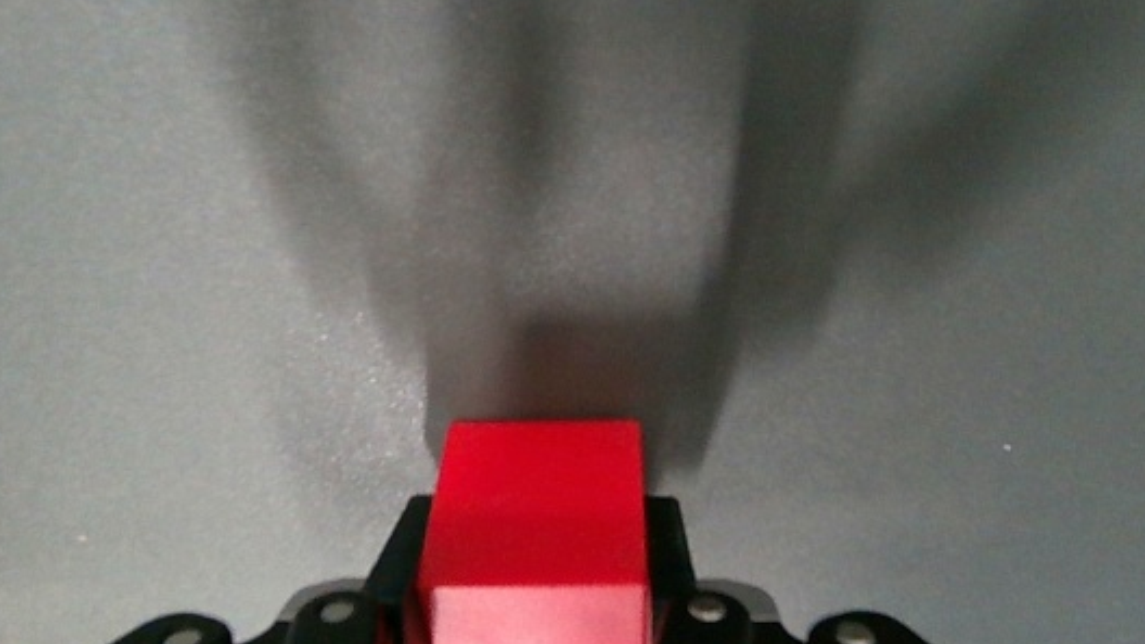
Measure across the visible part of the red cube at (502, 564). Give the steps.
True size ≈ 3.5 cm
Edge pixels: (419, 564), (647, 564)
Apparent size = 647 - 419 = 228 px
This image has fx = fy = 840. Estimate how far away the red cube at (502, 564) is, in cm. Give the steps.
Distance from the camera = focal length · true size / apparent size = 840 · 3.5 / 228 = 12.9 cm
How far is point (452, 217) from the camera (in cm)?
13.5
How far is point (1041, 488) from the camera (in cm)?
17.2
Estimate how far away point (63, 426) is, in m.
0.159
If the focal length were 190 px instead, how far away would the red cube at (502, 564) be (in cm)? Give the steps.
Distance from the camera = focal length · true size / apparent size = 190 · 3.5 / 228 = 2.9 cm
